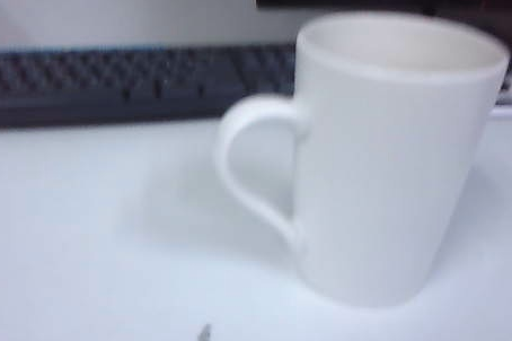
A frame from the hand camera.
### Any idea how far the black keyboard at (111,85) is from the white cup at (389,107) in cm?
28.5 centimetres

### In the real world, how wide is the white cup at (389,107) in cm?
10.1 centimetres

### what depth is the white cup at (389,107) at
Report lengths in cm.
18.8 centimetres

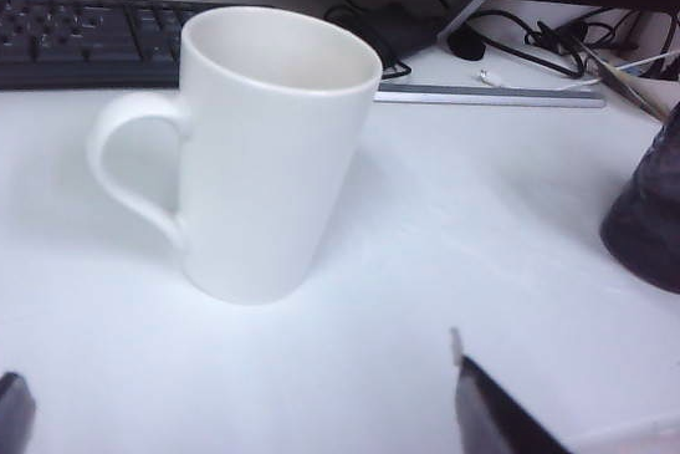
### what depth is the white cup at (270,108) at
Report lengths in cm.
20.8 centimetres

